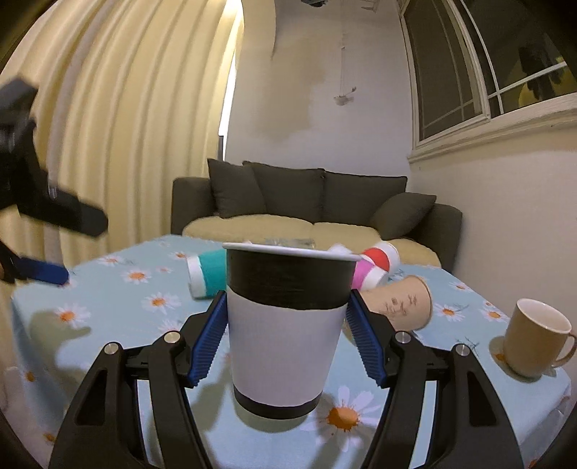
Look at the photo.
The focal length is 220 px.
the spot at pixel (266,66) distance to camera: 1384 mm
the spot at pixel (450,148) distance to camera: 807 mm
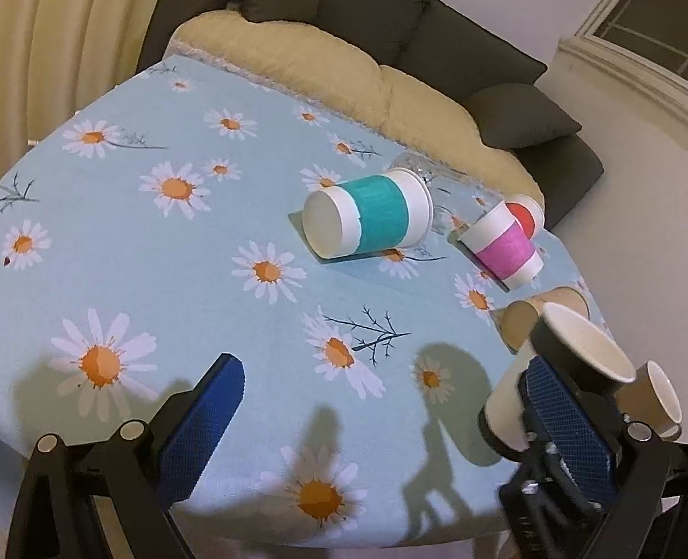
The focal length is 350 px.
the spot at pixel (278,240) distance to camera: 278 mm
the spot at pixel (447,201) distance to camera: 358 mm
